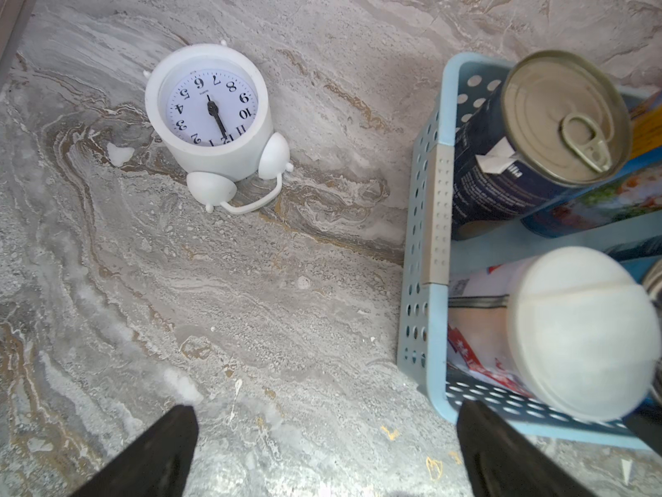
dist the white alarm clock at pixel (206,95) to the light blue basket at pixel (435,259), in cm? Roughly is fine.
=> Straight line: 20 cm.
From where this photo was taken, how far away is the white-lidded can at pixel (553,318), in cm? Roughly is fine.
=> I'd say 11 cm.
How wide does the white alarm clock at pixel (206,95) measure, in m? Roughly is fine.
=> 0.08 m or so.
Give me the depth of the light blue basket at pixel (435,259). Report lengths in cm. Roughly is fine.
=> It's about 15 cm away.
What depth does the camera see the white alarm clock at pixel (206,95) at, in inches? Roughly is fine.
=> Around 8 in.
